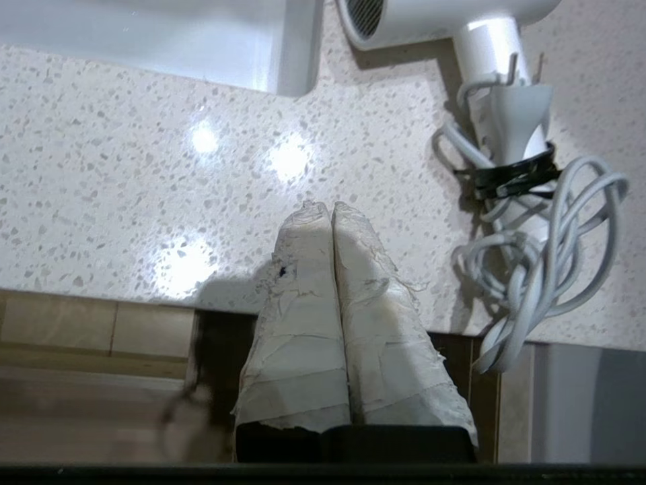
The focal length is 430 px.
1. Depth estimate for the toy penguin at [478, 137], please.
I don't see the toy penguin anywhere in the frame.
2. How far is the speckled worktop at [61, 174] from where the picture was taken?
8.7 inches from the camera.
